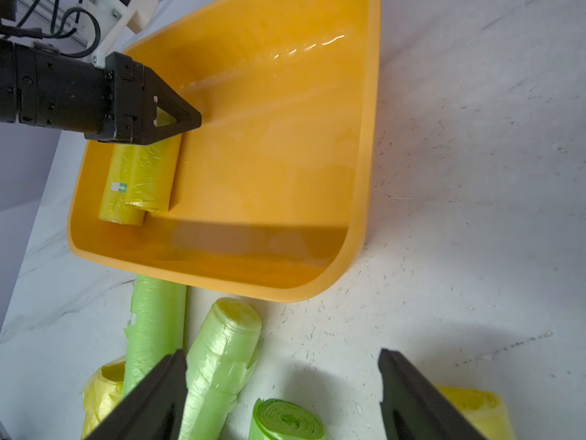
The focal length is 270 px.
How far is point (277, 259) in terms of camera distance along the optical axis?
0.832ft

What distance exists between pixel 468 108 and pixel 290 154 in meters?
0.148

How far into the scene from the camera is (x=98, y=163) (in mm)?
341

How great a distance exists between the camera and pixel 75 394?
35.8 centimetres

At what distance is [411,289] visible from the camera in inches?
7.97

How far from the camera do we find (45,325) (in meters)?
0.428

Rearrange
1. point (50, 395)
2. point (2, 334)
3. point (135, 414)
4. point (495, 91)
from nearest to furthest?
point (135, 414), point (495, 91), point (50, 395), point (2, 334)

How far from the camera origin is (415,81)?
0.754 feet

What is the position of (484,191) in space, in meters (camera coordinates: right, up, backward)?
(0.131, 0.018, -0.194)

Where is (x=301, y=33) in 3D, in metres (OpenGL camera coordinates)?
(0.008, 0.175, -0.272)

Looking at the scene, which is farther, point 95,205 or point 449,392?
point 95,205

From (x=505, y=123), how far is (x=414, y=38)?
0.102 m

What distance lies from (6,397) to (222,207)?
20.38 inches

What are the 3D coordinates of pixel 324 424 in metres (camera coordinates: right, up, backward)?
(0.023, -0.143, -0.212)

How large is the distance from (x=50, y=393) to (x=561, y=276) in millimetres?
588

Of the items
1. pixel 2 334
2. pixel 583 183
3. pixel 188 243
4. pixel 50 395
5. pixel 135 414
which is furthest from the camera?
pixel 2 334

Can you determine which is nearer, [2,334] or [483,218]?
[483,218]

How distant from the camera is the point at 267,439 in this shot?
18.0 cm

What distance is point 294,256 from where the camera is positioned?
9.74 inches

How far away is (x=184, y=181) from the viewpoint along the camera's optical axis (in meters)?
0.336

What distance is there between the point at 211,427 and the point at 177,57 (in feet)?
1.188

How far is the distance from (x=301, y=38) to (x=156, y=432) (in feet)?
1.010

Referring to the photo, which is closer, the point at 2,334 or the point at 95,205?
the point at 95,205
